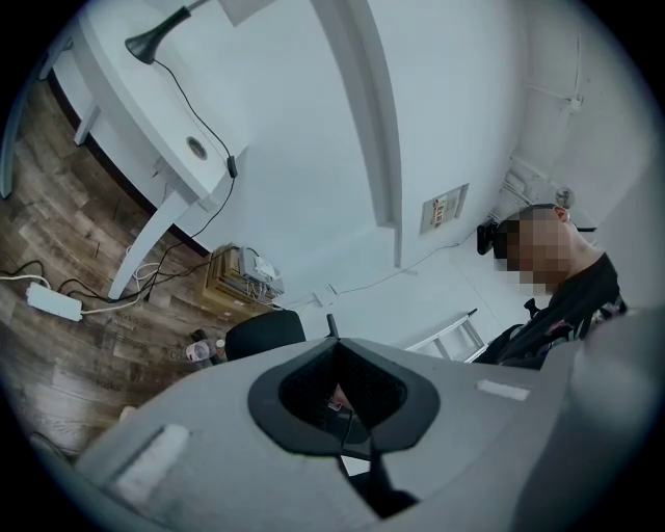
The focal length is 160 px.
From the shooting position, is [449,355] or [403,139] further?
[449,355]

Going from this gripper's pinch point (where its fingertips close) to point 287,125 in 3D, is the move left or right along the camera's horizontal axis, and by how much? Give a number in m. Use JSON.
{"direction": "left", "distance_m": 0.230}

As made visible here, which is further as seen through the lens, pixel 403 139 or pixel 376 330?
pixel 376 330

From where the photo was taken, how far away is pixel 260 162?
683mm

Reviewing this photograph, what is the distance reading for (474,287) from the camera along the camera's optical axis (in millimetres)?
1431

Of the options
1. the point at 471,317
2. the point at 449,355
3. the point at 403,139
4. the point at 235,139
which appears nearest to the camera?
the point at 235,139

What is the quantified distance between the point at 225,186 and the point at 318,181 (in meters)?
0.52

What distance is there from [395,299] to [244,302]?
144.5cm

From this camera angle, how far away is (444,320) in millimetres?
1380

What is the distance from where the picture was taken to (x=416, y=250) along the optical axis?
5.104 feet

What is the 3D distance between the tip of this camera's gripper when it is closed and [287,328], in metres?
0.68

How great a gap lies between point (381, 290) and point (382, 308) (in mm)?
201

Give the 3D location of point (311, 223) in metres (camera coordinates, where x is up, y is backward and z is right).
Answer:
(0.266, -1.075, -0.161)

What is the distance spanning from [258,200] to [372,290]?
1438 mm

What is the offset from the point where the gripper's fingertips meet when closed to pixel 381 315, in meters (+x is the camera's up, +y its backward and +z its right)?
(-0.516, -1.477, 0.496)

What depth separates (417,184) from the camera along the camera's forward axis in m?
0.91

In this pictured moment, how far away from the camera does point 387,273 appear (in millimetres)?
1795

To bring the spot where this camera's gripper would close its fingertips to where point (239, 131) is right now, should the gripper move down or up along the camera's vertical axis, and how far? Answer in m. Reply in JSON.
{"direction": "up", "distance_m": 0.654}

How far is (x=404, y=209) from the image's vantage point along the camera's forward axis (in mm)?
1050

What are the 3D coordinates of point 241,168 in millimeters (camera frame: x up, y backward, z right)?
(477, -670, -475)

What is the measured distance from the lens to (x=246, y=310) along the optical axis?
103.8 centimetres

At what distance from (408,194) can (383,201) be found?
0.662 feet

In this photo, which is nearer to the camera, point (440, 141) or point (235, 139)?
point (235, 139)

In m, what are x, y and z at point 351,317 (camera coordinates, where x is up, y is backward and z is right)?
(-0.605, -1.651, 0.189)

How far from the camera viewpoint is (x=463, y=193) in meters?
1.16

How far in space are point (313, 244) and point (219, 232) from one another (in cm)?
66.8

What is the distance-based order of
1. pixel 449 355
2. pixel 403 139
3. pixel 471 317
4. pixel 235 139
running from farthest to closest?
pixel 471 317
pixel 449 355
pixel 403 139
pixel 235 139
